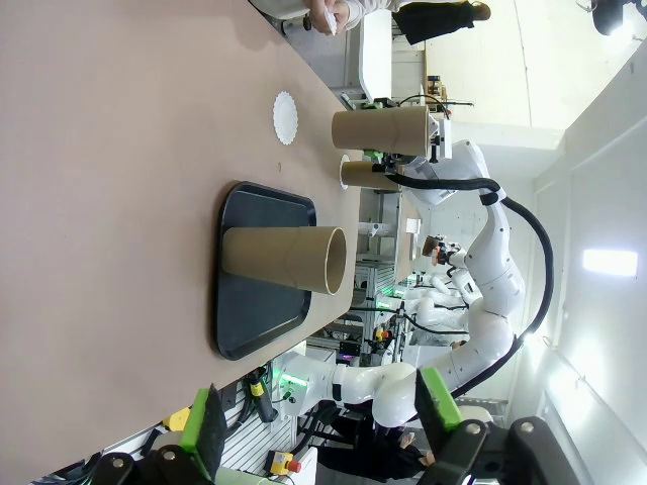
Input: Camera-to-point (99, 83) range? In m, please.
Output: 0.27
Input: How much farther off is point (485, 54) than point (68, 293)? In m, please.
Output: 3.24
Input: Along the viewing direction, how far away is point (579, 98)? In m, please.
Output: 3.14
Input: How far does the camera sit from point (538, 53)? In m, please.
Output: 3.29
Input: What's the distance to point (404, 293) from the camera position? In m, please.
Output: 2.98
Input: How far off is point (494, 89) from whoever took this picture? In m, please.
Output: 3.50
